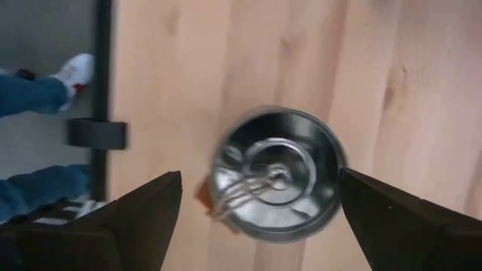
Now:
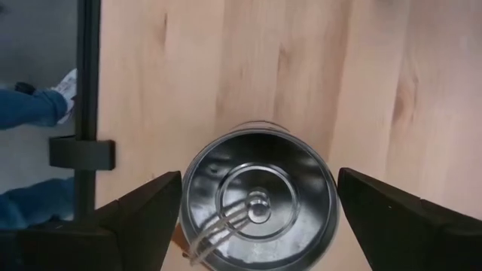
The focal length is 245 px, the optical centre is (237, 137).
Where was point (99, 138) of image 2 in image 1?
[112, 120]
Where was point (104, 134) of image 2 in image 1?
[117, 116]
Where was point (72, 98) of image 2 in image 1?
[74, 86]
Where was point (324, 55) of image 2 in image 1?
[322, 47]
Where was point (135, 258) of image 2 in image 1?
on the gripper
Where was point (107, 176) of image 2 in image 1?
[119, 155]
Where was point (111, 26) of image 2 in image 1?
[125, 15]
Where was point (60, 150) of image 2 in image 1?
[77, 131]
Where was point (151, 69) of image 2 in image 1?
[163, 57]
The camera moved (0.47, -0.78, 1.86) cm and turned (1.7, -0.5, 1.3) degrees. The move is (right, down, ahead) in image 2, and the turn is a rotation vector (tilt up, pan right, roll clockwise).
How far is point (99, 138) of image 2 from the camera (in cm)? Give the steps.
Same point in image 1: (112, 120)
Lens distortion: small
Corrected for the turn = (112, 120) rotated by (-1.7, 0.5, -1.3) degrees = (115, 130)
Parallax in x = 115 - 99 = 16 px
Pixels from centre = 115 - 237 = -122 px
Depth = (focal length * move right - pixels from centre * move ahead) / parallax = (245 * 0.47 - (-122) * 1.86) / 16 = (115.15 - (-226.92)) / 16 = 342.07 / 16 = 21.4 cm
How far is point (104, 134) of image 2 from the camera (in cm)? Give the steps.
Same point in image 1: (117, 116)
Lens distortion: small
Corrected for the turn = (117, 116) rotated by (-1.7, 0.5, -1.3) degrees = (120, 126)
Parallax in x = 120 - 104 = 16 px
Pixels from centre = 120 - 237 = -117 px
Depth = (focal length * move right - pixels from centre * move ahead) / parallax = (245 * 0.47 - (-117) * 1.86) / 16 = (115.15 - (-217.62)) / 16 = 332.77 / 16 = 20.8 cm
